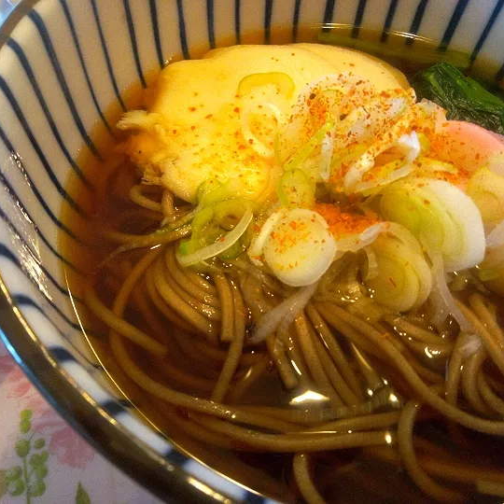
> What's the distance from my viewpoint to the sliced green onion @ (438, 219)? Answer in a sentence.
The depth of the sliced green onion @ (438, 219) is 18.3 centimeters.
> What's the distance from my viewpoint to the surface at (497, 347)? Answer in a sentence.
The depth of the surface at (497, 347) is 18.6 centimeters.
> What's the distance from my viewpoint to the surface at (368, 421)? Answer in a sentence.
The depth of the surface at (368, 421) is 17.7 centimeters.
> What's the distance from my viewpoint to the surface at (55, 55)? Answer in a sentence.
The depth of the surface at (55, 55) is 18.5 centimeters.
